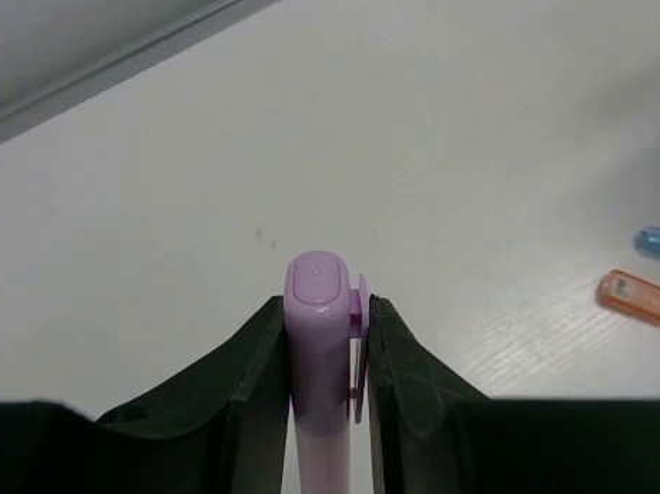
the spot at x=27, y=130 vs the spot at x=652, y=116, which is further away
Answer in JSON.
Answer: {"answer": "spot at x=27, y=130"}
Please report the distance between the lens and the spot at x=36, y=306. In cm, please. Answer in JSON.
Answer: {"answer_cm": 48.6}
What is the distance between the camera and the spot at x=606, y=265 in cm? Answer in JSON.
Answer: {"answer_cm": 42.5}
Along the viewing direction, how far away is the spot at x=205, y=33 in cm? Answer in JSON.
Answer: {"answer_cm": 56.5}
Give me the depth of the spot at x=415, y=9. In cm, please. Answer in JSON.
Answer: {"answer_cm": 53.2}
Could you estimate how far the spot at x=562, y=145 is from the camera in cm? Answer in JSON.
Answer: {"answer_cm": 46.3}
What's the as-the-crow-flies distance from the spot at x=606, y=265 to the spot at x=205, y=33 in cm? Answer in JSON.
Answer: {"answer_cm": 43.5}
